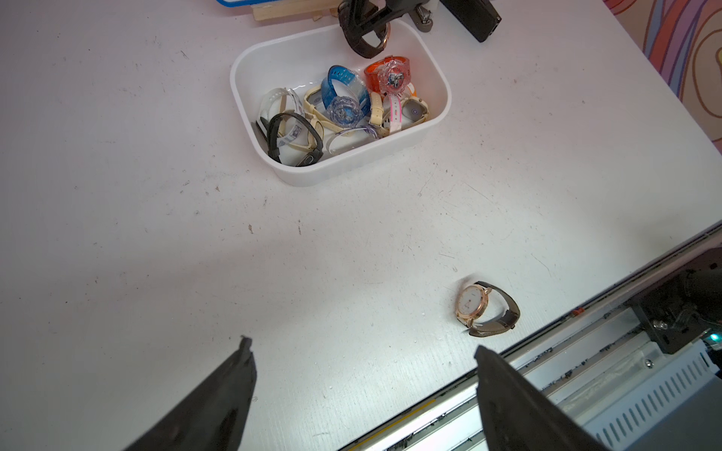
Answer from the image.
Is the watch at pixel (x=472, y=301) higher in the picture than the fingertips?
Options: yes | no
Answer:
yes
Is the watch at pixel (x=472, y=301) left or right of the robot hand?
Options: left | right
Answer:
right
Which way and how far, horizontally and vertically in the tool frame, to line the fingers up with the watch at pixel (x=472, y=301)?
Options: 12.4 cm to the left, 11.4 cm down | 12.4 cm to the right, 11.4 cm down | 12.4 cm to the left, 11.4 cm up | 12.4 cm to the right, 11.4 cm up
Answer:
12.4 cm to the right, 11.4 cm down
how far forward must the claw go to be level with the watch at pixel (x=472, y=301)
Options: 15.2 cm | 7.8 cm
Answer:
15.2 cm
